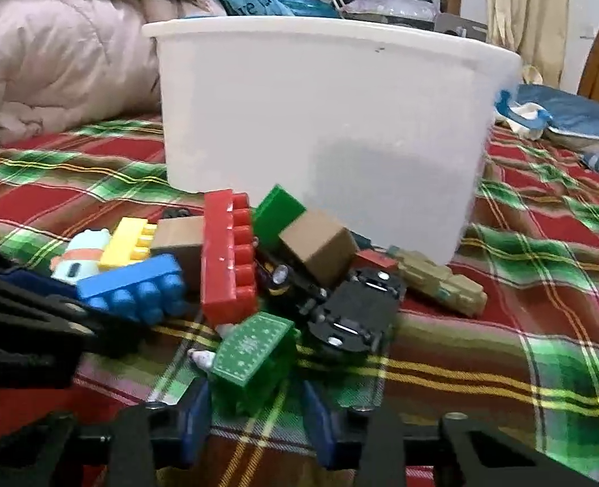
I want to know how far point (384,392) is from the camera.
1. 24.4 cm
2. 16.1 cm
2
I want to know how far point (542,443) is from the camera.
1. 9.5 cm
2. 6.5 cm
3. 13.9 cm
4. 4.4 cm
3
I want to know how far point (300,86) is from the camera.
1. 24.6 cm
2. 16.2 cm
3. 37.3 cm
1
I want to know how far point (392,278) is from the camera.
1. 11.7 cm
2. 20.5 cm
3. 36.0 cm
2
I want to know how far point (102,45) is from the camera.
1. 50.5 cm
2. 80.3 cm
1
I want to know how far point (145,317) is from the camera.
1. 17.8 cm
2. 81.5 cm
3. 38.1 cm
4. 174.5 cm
1
